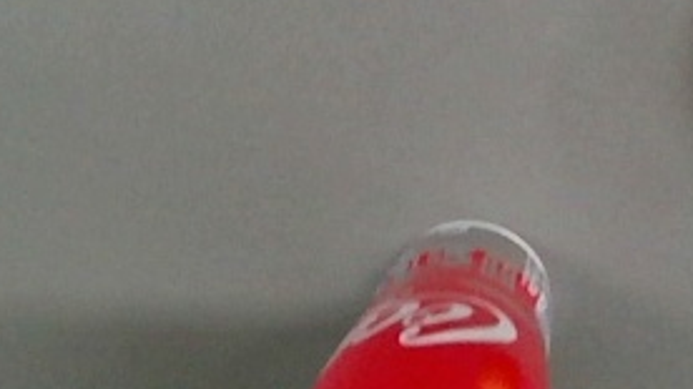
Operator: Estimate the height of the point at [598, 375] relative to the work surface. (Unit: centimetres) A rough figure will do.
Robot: 0cm
